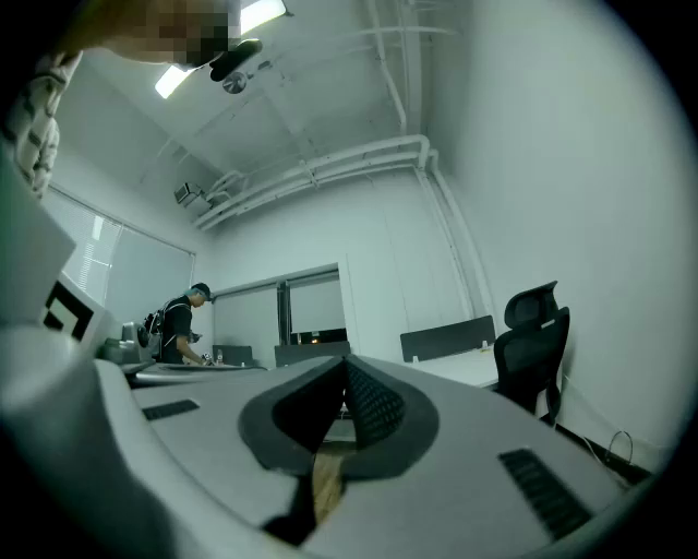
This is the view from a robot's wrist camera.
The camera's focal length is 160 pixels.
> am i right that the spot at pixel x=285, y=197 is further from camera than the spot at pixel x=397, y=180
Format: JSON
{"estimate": true}
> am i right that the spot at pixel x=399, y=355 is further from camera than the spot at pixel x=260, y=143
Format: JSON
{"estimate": false}
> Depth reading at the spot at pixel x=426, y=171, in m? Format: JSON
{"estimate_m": 1.71}
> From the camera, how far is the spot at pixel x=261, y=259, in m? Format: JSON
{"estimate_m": 2.03}
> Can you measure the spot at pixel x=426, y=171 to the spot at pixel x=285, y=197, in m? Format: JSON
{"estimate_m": 1.95}
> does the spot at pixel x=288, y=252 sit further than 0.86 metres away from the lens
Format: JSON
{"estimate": true}
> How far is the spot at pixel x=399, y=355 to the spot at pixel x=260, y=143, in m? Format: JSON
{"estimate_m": 3.15}
